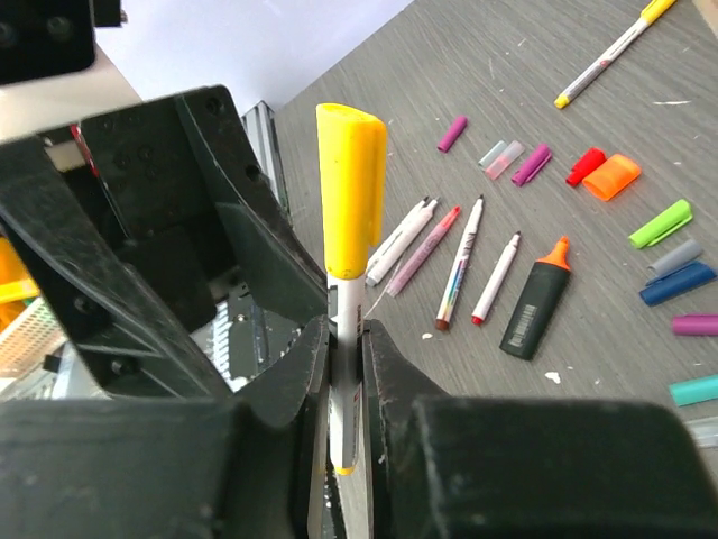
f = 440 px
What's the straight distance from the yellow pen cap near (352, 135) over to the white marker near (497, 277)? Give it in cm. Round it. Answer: ~29 centimeters
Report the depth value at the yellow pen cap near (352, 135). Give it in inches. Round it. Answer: ~4 inches
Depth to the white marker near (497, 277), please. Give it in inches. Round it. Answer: ~14 inches
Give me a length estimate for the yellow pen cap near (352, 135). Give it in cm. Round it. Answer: ~4 centimeters
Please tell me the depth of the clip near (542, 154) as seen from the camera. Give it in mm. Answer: ~385 millimeters
